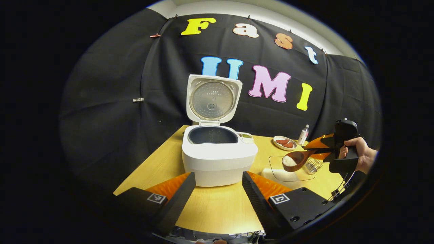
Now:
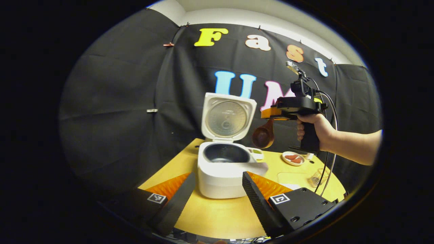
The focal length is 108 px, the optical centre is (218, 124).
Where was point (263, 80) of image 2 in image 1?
[251, 64]
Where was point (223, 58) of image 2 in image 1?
[209, 44]
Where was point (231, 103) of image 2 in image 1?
[216, 83]
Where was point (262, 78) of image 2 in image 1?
[250, 62]
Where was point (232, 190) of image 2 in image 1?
[220, 176]
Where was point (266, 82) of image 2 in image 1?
[254, 67]
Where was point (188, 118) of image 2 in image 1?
[174, 105]
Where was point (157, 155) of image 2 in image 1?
[146, 146]
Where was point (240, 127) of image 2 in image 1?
[227, 108]
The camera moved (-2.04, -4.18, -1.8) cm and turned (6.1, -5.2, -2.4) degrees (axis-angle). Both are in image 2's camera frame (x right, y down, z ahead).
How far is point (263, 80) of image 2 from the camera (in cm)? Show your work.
Match in image 1: (251, 64)
Lens distortion: too large to triangulate
Depth ≈ 71.5 cm
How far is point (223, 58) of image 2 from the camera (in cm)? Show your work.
Match in image 1: (209, 44)
Lens distortion: too large to triangulate
Depth ≈ 71.8 cm
